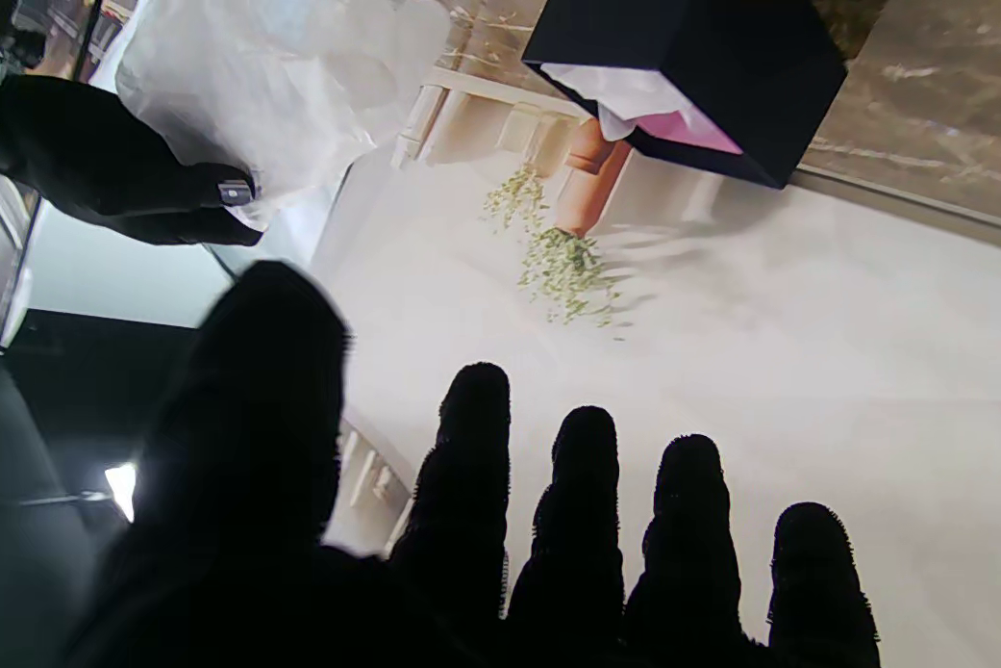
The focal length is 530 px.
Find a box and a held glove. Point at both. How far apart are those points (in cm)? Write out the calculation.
Box: at (690, 88), depth ≈ 24.4 cm
Held glove: at (287, 88), depth ≈ 26.4 cm
Offset across the image ≈ 19.8 cm
Depth offset = 26.4 - 24.4 = 2.0 cm
Distance = √(offset across the image² + depth offset²) = √(19.8² + 2.0²) = 19.9 cm
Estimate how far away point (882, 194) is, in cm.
52.1
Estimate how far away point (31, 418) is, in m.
2.883
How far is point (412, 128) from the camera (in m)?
1.081
